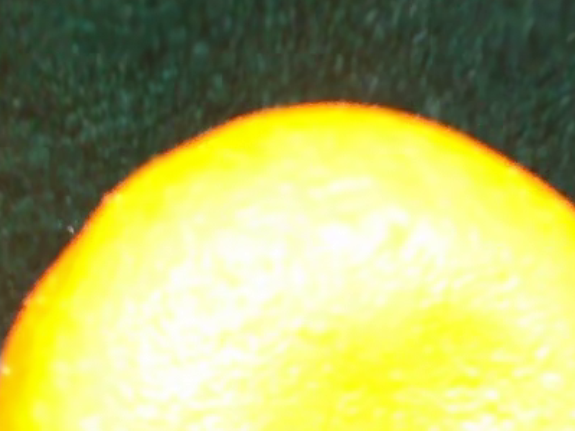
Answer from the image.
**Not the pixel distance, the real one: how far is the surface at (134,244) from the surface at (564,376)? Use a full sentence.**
The distance of the surface at (134,244) from the surface at (564,376) is about 4.0 cm.

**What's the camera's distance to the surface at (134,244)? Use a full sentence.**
From the viewpoint of this photo, the surface at (134,244) is 8.0 cm away.

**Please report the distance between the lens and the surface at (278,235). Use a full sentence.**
The camera's distance to the surface at (278,235) comes out to 7.9 cm.

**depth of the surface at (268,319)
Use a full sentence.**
Measured from the camera, the surface at (268,319) is 7.7 cm away.

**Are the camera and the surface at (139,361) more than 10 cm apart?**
No

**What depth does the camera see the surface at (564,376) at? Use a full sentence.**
The range from the camera to the surface at (564,376) is 7.8 cm.

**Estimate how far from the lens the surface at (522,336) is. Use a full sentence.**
Relative to the camera, the surface at (522,336) sits at a depth of 7.8 cm.

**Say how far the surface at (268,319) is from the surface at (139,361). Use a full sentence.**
A string stretched from the surface at (268,319) to the surface at (139,361) would measure 1.2 cm.

